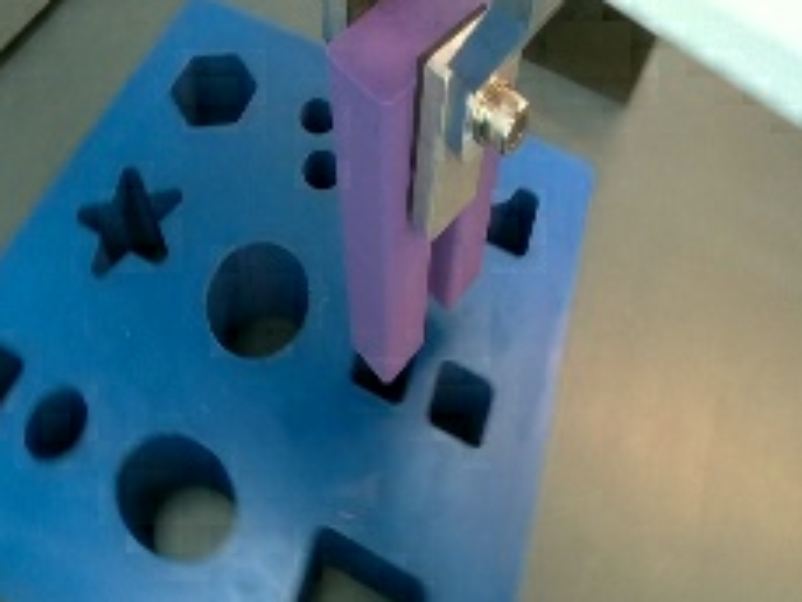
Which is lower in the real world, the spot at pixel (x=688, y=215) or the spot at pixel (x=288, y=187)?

The spot at pixel (x=688, y=215).

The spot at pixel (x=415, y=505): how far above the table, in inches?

Roughly 1.9 in.

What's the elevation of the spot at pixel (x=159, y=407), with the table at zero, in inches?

Roughly 1.9 in.

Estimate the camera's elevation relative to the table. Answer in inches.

Roughly 9.7 in.

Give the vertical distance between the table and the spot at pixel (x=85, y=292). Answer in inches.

Roughly 1.9 in.

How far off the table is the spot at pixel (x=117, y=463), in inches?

Roughly 1.9 in.

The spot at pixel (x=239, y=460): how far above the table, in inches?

Roughly 1.9 in.

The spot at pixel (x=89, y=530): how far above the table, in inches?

Roughly 1.9 in.

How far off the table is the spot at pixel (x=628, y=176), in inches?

Roughly 0.0 in.

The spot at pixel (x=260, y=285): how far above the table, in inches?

Roughly 1.0 in.

